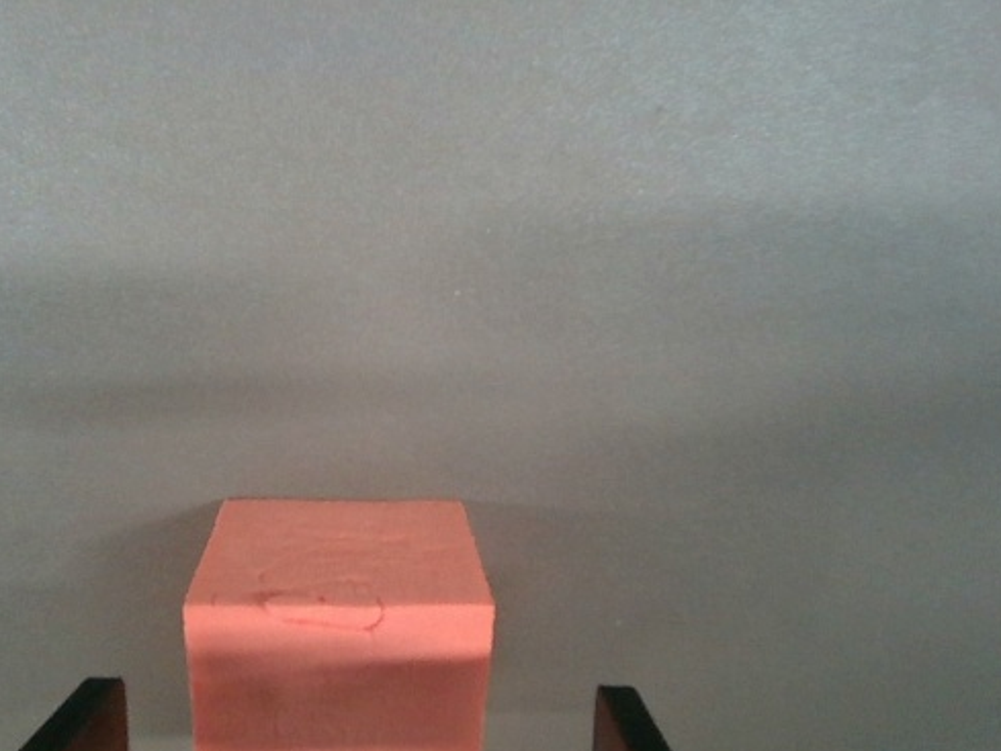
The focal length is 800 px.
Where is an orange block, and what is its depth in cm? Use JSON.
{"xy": [334, 614], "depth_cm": 15.1}
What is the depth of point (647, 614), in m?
0.219
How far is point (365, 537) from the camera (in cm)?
18.4
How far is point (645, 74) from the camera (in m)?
0.181
